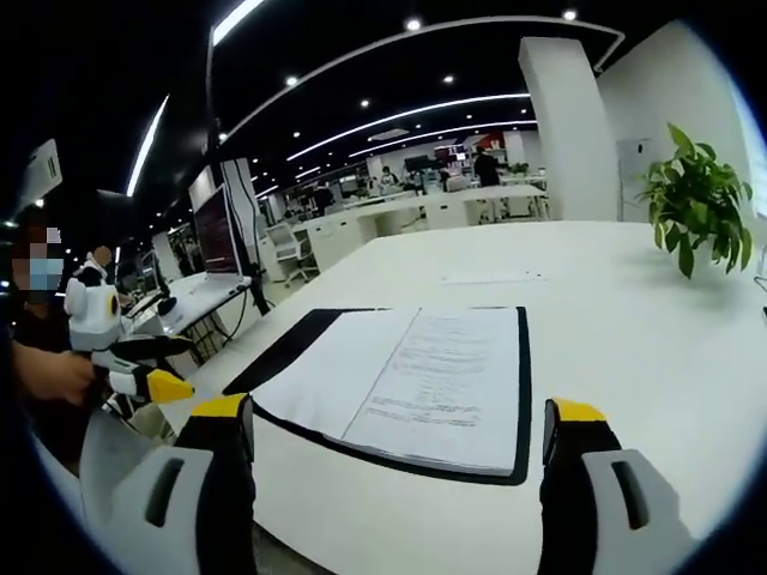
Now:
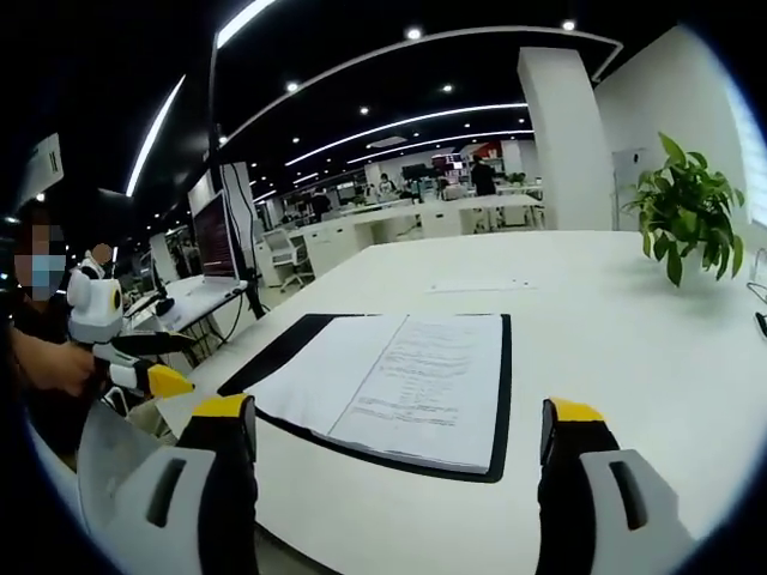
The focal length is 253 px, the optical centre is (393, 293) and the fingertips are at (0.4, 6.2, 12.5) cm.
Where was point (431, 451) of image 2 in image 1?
[451, 454]
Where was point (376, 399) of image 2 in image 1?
[391, 399]
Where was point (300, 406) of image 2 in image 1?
[310, 408]
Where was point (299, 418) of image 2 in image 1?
[309, 421]
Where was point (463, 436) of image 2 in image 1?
[484, 437]
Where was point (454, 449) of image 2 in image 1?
[476, 452]
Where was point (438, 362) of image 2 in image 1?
[454, 358]
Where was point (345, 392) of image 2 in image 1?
[358, 392]
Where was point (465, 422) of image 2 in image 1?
[486, 422]
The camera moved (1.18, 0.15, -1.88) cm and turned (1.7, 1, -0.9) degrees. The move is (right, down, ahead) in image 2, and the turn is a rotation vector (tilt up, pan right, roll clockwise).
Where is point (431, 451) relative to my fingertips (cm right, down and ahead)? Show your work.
Match in image 1: (451, 454)
Lens distortion: too large to triangulate
Estimated depth ≈ 21.6 cm
Right of the camera ≈ 3.8 cm
Down from the camera ≈ 15.8 cm
Offset = (right, down, depth) - fingertips = (3.8, 15.8, 21.6) - (0.4, 6.2, 12.5) = (3.4, 9.6, 9.1) cm
Between the fingers? no
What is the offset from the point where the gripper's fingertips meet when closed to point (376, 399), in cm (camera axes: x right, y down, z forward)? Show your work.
Match in image 1: (391, 399)
Lens distortion: small
Without the rotation = (391, 399) rotated by (-1.7, -1, 0.9) degrees = (385, 408)
Disparity in x = 385 - 376 = 9 px, too small to triangulate
Estimated depth ≈ 30.5 cm
Right of the camera ≈ -2.2 cm
Down from the camera ≈ 13.6 cm
Offset = (right, down, depth) - fingertips = (-2.2, 13.6, 30.5) - (0.4, 6.2, 12.5) = (-2.6, 7.4, 18.0) cm
Between the fingers? no
